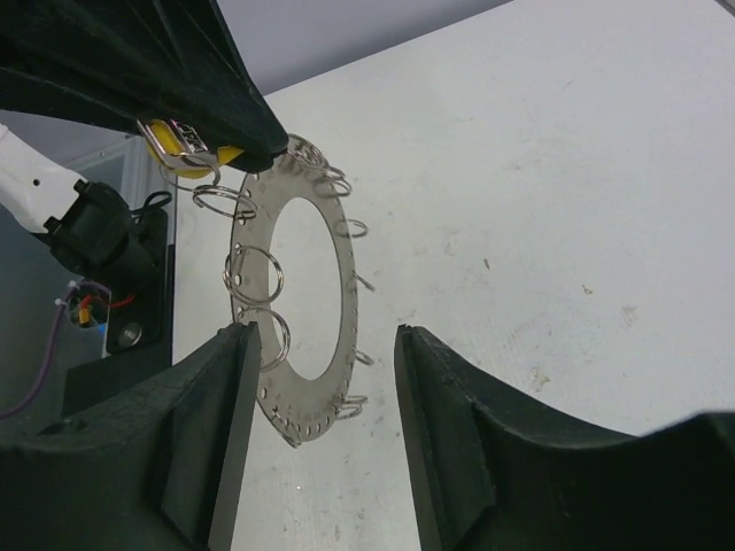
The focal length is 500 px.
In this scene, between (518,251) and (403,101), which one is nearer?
(518,251)

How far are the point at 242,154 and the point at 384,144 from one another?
0.471 metres

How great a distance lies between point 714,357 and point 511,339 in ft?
0.497

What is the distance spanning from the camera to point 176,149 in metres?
0.146

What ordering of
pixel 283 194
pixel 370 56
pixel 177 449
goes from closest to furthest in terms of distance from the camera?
pixel 177 449, pixel 283 194, pixel 370 56

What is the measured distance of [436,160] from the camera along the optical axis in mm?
581

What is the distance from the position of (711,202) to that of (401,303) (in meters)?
0.297

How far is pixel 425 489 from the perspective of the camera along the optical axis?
10.7cm

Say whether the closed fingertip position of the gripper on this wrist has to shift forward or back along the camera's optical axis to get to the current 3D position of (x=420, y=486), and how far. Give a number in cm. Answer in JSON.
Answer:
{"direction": "back", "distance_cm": 3.6}

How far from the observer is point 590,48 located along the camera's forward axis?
24.00 inches

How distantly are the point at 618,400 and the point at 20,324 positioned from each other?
2.234 ft

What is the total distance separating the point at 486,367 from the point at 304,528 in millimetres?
205

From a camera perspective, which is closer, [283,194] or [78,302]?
[283,194]

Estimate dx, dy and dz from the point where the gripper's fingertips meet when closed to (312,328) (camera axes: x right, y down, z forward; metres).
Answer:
(-0.043, 0.036, 0.357)

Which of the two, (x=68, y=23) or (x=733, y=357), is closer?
(x=68, y=23)

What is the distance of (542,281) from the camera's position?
1.549ft

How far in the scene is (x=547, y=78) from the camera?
60.3cm

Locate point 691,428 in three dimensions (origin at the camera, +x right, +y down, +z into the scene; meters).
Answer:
(0.022, 0.010, 0.035)

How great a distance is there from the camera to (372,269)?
0.526 meters

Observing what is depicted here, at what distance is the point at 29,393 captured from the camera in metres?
0.551

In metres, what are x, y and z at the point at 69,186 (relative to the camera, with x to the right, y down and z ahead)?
(-0.292, -0.087, 0.467)

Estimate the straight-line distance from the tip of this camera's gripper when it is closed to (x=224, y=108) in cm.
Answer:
7.9

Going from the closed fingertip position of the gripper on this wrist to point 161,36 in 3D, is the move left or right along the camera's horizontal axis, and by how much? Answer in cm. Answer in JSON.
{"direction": "left", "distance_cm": 5.2}

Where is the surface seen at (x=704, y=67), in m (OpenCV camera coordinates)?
(0.360, -0.224, 0.552)

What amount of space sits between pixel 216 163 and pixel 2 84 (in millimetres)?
64

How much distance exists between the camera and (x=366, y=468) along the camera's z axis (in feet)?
1.384

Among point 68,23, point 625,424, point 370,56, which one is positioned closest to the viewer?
point 68,23
